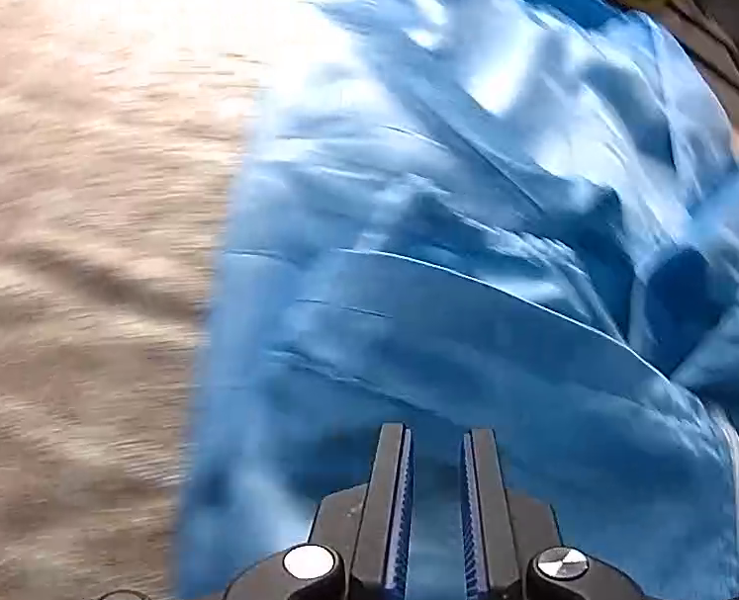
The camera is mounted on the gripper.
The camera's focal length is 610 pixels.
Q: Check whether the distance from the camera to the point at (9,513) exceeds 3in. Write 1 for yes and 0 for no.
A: 1
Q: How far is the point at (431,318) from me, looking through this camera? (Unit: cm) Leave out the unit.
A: 17.6
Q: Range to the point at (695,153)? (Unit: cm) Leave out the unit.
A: 36.2
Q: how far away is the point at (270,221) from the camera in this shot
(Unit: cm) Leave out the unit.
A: 20.7
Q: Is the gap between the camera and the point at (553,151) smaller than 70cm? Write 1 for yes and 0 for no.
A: 1
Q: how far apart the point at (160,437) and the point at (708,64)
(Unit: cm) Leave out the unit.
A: 109.4
